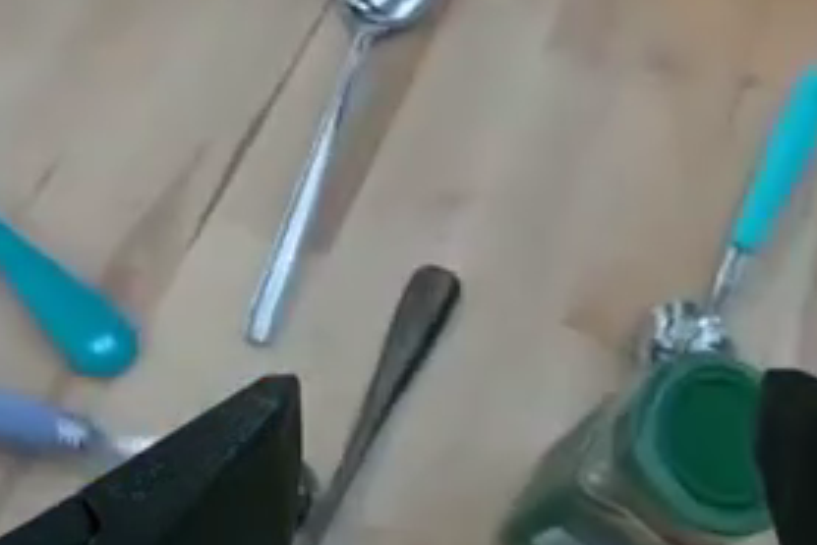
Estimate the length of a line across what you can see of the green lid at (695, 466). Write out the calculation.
Actual size: about 3.9 cm
Opposite edges: (688, 357), (700, 528)
Size in pixels = sqrt((700 - 688)^2 + (528 - 357)^2) = 171 px
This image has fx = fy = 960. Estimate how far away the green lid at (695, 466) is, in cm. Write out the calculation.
Depth = focal length * actual size / size in pixels = 960 * 3.9 / 171 = 21.9 cm
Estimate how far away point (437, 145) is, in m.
0.371
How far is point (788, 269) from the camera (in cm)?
38.1
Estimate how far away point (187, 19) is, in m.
0.372
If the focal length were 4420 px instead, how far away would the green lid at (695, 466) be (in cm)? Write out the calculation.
Depth = focal length * actual size / size in pixels = 4420 * 3.9 / 171 = 100.8 cm
